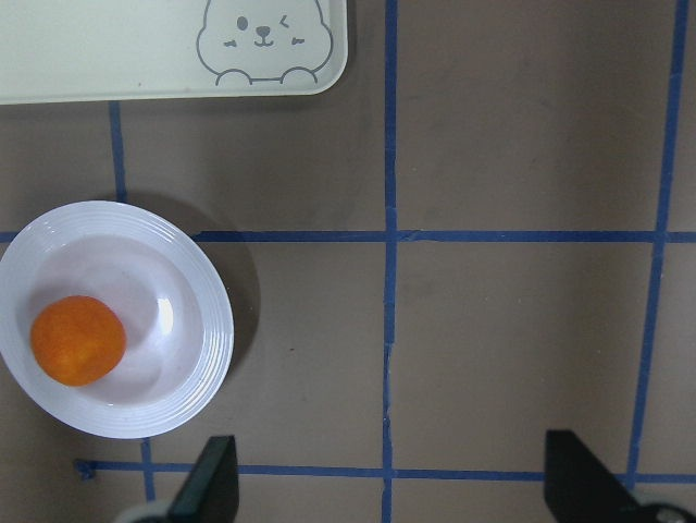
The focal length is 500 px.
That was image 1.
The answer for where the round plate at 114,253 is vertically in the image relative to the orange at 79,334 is up.
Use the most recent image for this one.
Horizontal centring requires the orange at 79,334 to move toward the right.
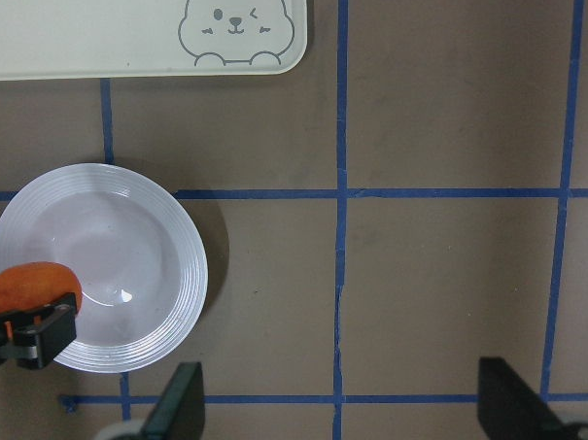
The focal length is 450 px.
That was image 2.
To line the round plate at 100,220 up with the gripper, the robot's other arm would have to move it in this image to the right.
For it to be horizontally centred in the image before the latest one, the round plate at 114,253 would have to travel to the right.
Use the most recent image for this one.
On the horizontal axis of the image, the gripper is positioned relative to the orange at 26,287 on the right.
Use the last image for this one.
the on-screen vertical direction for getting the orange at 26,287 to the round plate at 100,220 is up
